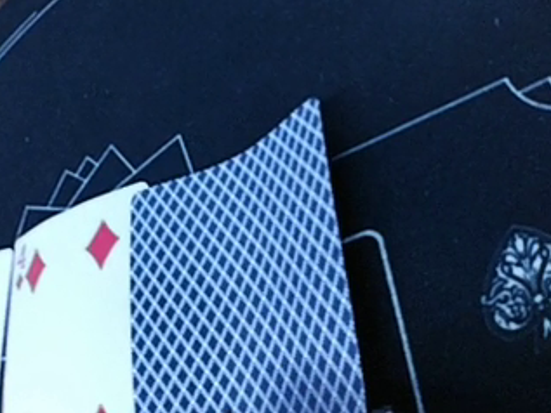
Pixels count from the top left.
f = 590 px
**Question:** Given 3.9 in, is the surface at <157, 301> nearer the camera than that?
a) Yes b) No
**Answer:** b

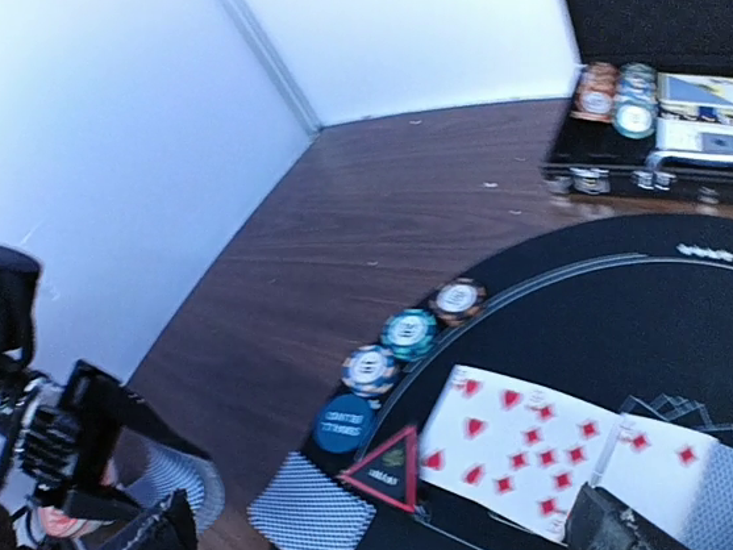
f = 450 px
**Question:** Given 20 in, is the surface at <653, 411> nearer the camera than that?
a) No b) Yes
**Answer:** b

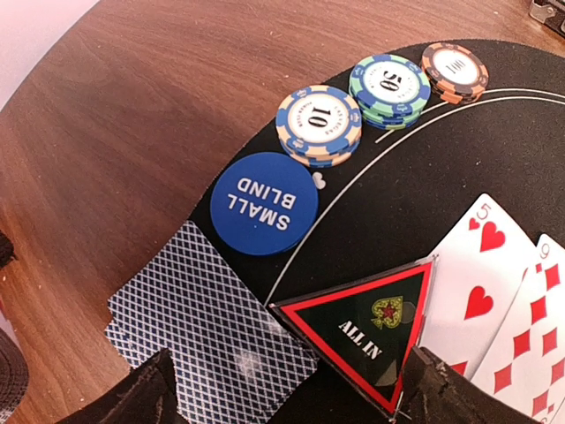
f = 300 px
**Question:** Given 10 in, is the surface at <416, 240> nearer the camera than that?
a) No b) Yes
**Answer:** b

